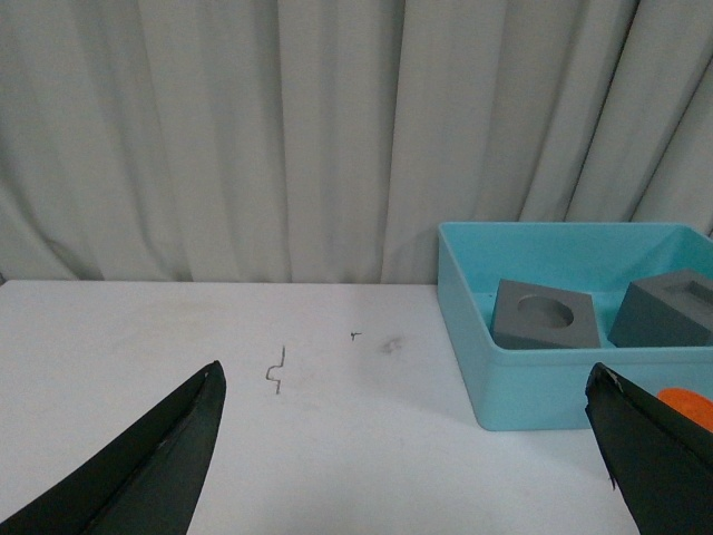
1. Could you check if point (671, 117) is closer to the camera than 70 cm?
Yes.
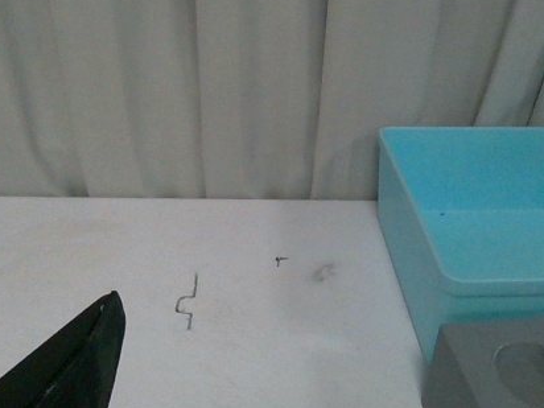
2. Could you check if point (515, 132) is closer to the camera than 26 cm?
No.
